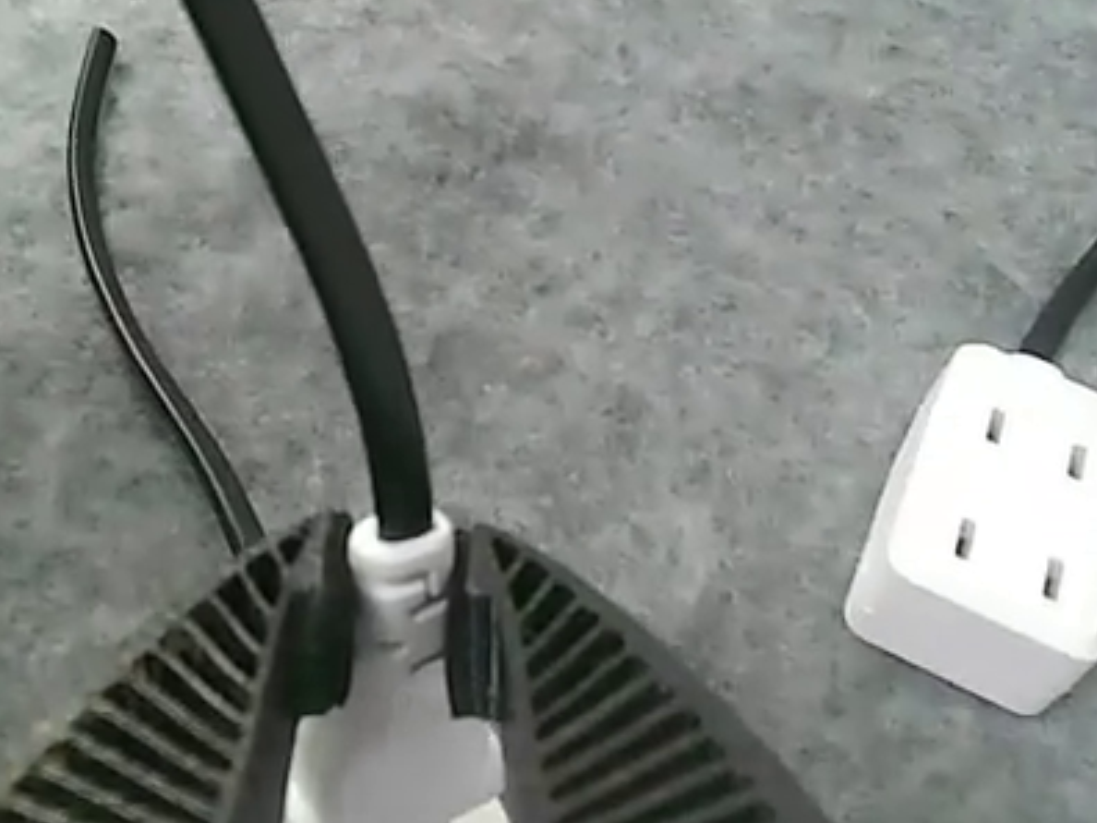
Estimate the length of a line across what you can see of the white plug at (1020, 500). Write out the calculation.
True size ≈ 4.9 cm
Edges: (954, 681), (1065, 377)
Size in the image = √((1065 - 954)² + (681 - 377)²) = 324 px
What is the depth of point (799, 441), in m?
0.20
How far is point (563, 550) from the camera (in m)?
0.19
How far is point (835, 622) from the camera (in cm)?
18.1
